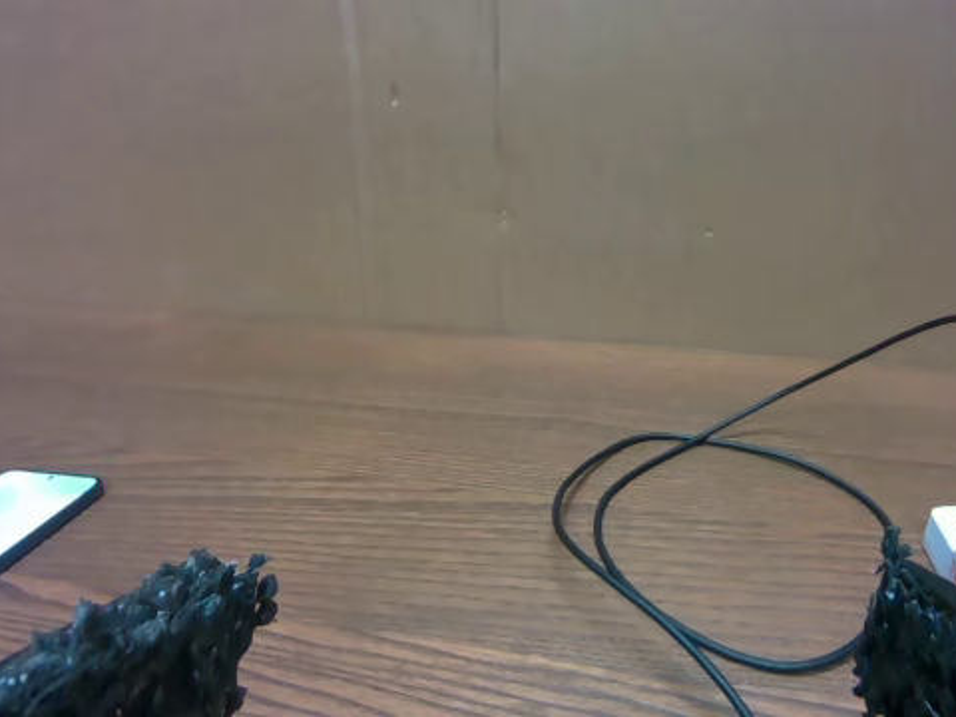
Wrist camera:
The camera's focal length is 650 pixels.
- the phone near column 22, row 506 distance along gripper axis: 0.24 m
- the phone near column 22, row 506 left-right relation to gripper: Left
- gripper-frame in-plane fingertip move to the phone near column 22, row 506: 0.33 m left; 0.17 m down
